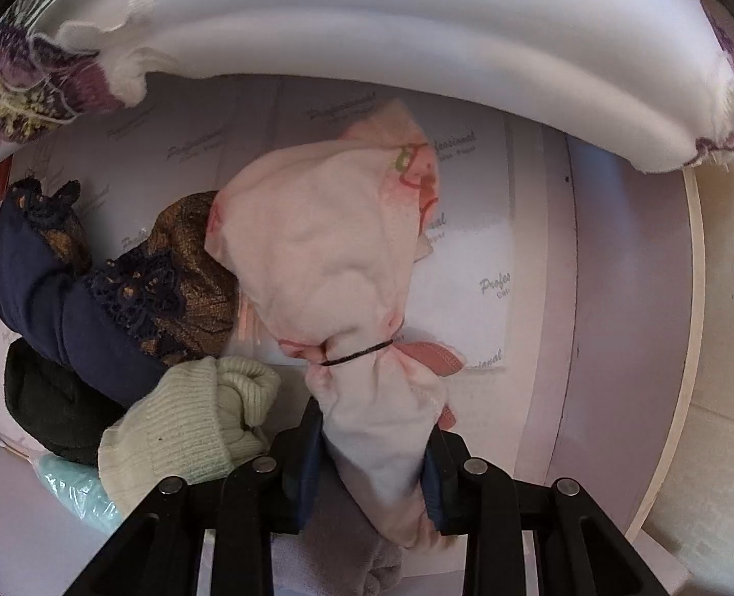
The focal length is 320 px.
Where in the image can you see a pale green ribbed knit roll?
(189, 410)

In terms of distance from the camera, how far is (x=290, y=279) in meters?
0.088

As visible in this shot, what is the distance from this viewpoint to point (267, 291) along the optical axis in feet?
0.290

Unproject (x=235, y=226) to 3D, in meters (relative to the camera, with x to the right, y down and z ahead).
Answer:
(-0.040, -0.022, 0.089)

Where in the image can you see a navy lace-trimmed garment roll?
(61, 293)

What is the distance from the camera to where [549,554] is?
41 mm

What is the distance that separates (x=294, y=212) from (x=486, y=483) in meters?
0.092

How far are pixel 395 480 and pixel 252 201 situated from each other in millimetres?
98

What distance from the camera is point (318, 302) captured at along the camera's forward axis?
0.287 ft

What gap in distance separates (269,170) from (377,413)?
0.083 metres

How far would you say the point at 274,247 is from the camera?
8.8 centimetres

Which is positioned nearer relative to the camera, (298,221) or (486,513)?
(486,513)

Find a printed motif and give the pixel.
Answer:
(428, 186)

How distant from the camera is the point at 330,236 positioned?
0.291ft

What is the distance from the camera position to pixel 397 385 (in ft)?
0.292

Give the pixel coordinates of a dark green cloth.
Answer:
(45, 405)

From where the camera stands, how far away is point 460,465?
0.252 ft

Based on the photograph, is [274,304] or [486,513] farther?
[274,304]

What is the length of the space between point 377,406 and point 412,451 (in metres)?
0.019

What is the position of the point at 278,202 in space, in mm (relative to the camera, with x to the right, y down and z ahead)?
(-26, -29, 89)
